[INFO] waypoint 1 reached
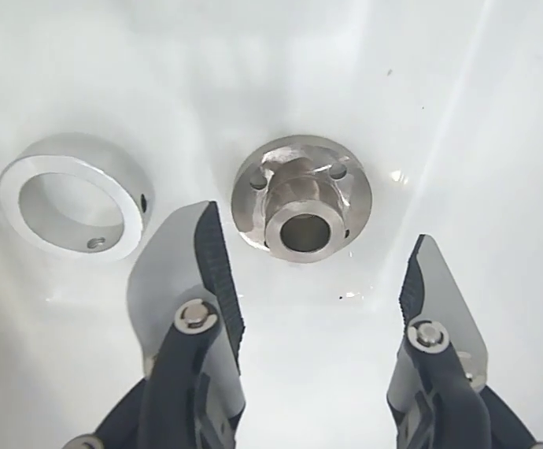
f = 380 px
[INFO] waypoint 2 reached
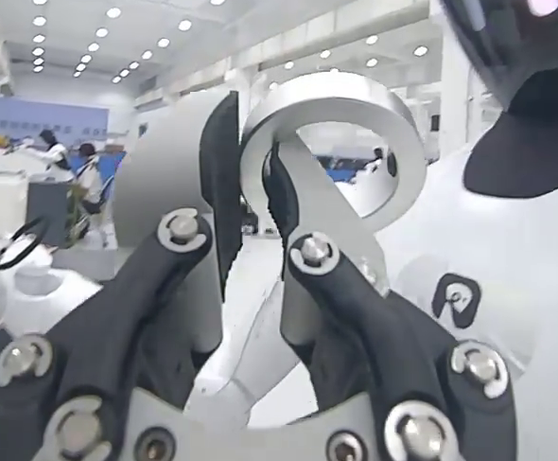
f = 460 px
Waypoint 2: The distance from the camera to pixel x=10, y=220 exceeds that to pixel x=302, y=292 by 102.7 centimeters.
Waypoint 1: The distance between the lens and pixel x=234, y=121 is 13.8 centimeters.
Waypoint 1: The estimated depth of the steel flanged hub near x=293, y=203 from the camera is 13.1 centimeters.
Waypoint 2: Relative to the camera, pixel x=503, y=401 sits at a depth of 7.6 centimeters.
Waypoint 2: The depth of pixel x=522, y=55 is 31.9 centimeters.
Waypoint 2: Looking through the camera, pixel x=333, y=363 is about 9.0 centimeters away.
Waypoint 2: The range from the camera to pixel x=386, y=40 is 686.4 centimeters.
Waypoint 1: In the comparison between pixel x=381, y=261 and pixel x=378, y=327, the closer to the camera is pixel x=381, y=261.
